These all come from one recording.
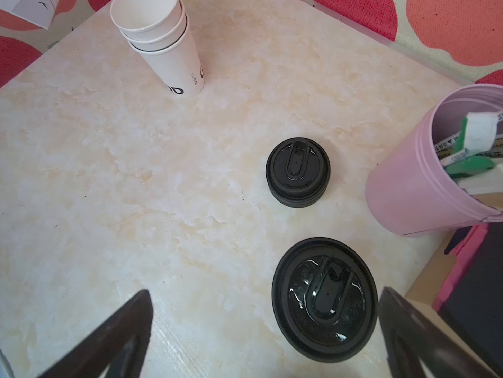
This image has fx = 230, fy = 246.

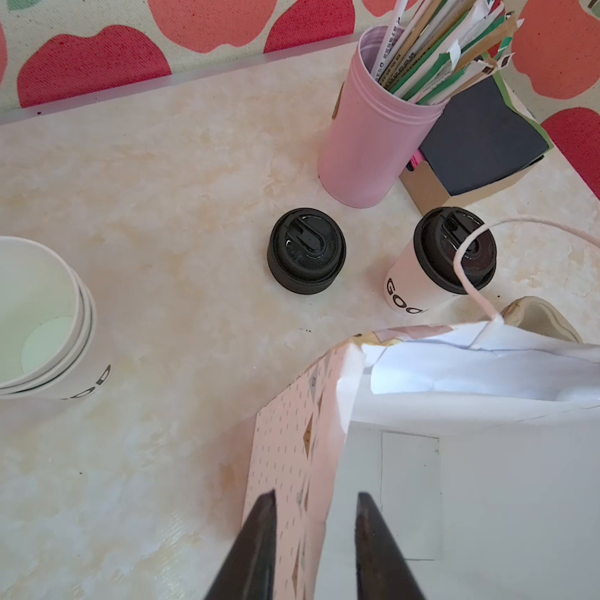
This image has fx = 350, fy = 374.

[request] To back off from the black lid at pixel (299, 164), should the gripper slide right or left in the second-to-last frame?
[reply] left
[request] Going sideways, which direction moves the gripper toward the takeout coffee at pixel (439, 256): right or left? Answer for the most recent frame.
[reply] right
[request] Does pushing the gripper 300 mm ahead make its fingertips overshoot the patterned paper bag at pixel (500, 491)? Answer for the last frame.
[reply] yes
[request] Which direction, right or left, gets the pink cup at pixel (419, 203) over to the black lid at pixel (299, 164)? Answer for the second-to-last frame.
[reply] left
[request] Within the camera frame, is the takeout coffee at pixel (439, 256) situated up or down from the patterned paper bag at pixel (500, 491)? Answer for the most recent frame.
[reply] up
